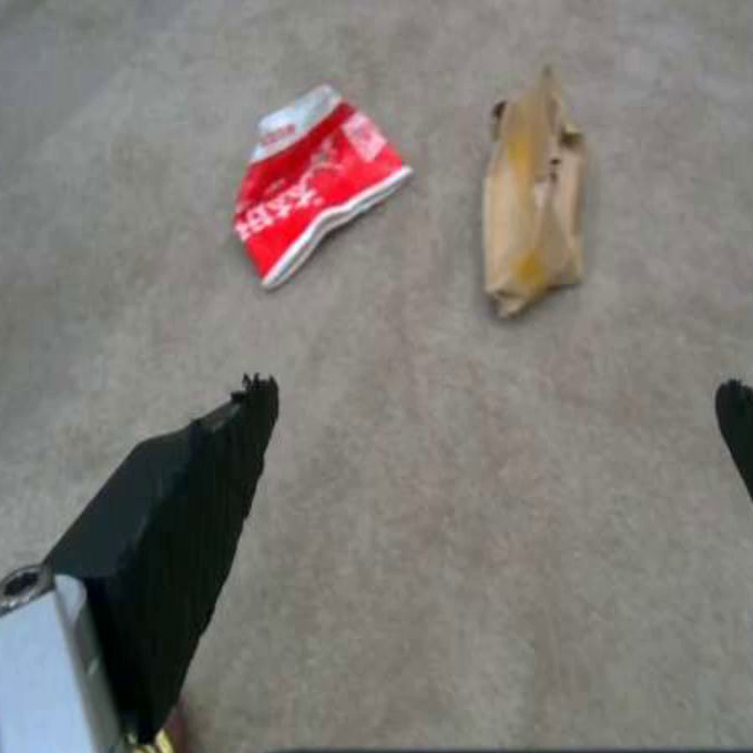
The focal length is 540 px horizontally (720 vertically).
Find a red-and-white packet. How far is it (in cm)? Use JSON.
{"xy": [323, 164], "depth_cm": 49.1}
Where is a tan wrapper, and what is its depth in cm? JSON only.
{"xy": [533, 175], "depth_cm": 44.3}
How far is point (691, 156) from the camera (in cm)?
54.4
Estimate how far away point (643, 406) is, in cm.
39.8
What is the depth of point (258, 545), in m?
0.34
